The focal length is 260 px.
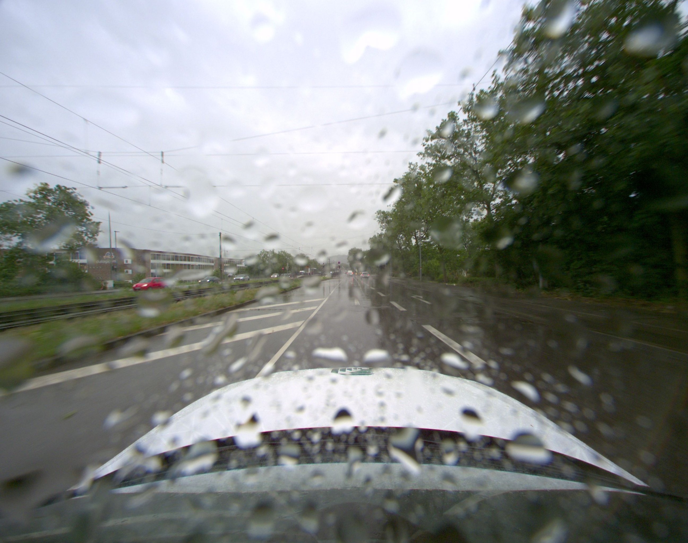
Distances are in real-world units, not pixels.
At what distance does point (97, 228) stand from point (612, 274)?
42.4 metres

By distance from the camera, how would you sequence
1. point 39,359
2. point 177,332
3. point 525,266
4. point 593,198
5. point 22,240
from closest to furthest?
point 39,359, point 177,332, point 593,198, point 525,266, point 22,240

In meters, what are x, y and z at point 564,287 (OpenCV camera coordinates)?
(9.75, 0.77, 11.62)

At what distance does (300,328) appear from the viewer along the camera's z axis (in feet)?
22.7

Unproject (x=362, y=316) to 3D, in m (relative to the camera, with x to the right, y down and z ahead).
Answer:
(0.47, 1.55, 8.59)

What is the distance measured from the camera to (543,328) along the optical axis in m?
6.77

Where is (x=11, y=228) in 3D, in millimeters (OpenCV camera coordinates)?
(-31621, -3860, 24098)

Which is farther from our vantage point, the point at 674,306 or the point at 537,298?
the point at 537,298

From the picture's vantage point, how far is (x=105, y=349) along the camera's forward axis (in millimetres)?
5054

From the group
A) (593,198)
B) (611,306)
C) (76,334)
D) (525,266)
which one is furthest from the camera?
(525,266)

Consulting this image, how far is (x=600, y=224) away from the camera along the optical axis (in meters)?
9.25

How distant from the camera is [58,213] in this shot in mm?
25119

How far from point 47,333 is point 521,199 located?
50.6 feet

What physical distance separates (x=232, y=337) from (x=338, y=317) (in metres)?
3.35

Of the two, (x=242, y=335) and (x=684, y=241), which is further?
(x=684, y=241)

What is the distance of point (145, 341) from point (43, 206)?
32027 mm

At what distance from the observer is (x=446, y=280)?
27.2m

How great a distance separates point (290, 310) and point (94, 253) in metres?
33.4

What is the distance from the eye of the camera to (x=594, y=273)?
10.0m

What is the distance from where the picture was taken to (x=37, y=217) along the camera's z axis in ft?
85.1

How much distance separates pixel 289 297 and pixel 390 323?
1350cm

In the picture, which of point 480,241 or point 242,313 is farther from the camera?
point 480,241

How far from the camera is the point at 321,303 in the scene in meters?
12.2
